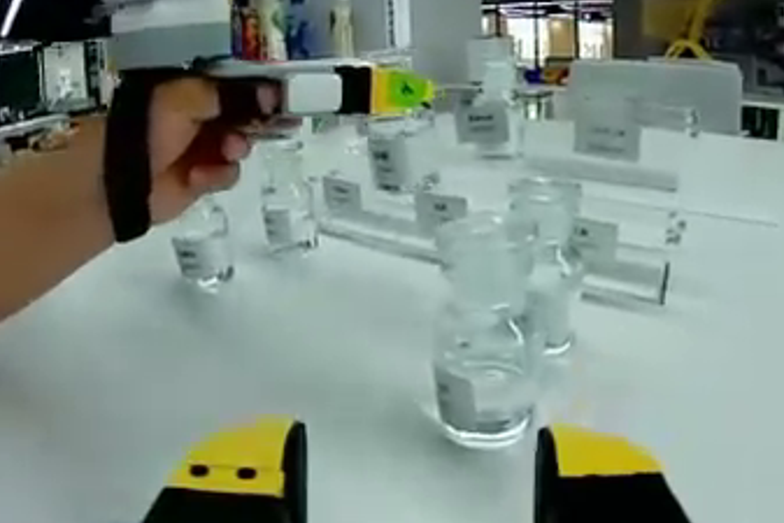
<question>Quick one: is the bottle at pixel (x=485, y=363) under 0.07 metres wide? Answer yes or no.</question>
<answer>yes</answer>
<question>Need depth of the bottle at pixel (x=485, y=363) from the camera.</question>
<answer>The camera is 0.176 metres from the bottle at pixel (x=485, y=363).</answer>
